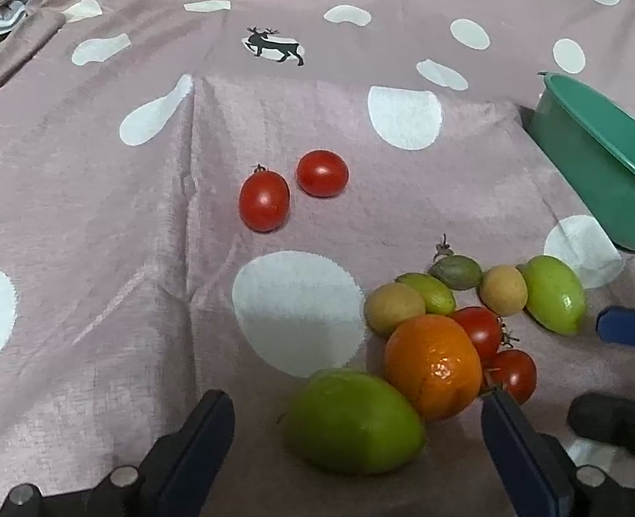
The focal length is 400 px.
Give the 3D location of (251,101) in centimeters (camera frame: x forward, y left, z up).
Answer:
(26.2, 4.8, 11.1)

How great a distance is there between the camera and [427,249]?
0.746ft

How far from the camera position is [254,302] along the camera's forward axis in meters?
0.18

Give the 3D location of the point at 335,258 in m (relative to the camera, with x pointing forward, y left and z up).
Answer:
(0.211, -0.009, 0.000)

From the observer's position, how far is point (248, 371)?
155 millimetres

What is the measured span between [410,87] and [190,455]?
1.284 ft

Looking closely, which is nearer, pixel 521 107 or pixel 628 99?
pixel 521 107

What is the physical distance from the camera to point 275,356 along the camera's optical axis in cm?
16.6

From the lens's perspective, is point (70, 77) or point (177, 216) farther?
point (70, 77)

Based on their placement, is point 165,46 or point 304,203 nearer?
point 304,203

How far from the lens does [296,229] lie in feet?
0.72

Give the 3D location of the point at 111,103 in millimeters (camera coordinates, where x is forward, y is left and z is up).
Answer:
(266, 165, 124)

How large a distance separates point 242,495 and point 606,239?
27.3 centimetres

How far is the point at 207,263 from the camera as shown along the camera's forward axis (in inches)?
6.94

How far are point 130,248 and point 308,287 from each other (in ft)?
0.29

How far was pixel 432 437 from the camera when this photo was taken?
145mm

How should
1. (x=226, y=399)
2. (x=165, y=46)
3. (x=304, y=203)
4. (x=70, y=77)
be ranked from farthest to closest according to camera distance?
(x=165, y=46), (x=70, y=77), (x=304, y=203), (x=226, y=399)

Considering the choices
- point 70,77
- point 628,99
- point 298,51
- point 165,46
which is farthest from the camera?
point 628,99

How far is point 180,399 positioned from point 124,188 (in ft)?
0.46

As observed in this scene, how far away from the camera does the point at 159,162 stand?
201mm

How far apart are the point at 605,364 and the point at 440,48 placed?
1.542 feet

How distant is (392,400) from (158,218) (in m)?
0.12

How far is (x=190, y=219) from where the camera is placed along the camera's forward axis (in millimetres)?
183
